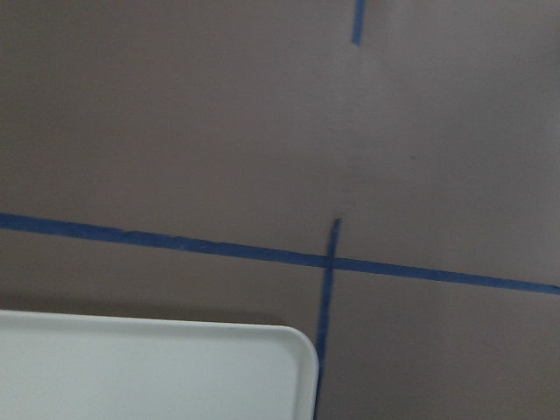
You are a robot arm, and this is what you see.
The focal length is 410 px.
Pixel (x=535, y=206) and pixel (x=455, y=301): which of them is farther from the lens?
It's pixel (x=535, y=206).
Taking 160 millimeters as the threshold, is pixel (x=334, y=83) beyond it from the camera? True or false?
true
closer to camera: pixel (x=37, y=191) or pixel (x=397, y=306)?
Pixel (x=37, y=191) is nearer the lens.
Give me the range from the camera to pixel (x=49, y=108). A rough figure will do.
276 millimeters, roughly.
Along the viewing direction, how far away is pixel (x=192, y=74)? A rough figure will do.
Around 317 millimeters.
